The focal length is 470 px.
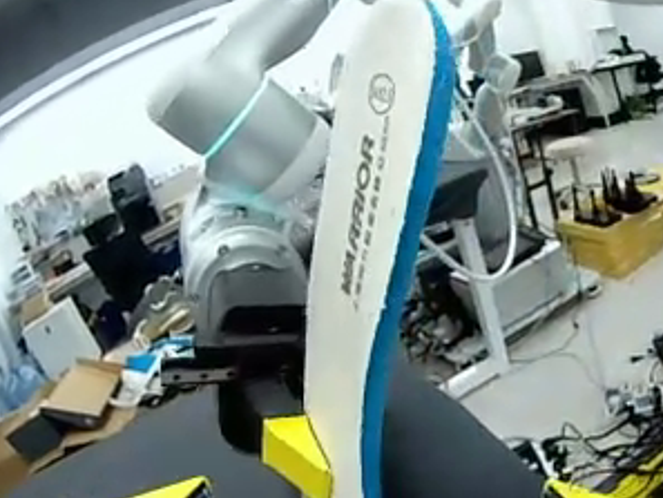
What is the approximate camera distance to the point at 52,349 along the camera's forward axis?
338.7 centimetres

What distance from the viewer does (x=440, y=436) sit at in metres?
0.38

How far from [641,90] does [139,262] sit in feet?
20.59

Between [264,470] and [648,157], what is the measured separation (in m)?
4.21

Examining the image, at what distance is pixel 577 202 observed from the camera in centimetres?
204.7

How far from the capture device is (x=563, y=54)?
510.7 cm

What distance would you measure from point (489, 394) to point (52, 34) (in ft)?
15.22

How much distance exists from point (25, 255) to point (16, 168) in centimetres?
91.3

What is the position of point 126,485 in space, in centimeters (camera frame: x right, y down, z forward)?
(-26.0, 27.6, 48.5)

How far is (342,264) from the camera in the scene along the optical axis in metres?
0.15

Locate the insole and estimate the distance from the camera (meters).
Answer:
(369,266), 0.133 meters

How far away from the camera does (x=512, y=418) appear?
138.0 cm

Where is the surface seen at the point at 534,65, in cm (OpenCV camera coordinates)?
(244.3, -238.4, 522.1)

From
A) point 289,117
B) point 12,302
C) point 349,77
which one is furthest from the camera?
point 12,302

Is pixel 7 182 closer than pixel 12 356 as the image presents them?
No

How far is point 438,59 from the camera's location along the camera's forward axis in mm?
103

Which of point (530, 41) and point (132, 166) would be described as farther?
point (530, 41)

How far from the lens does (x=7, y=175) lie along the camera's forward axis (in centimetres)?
407.5
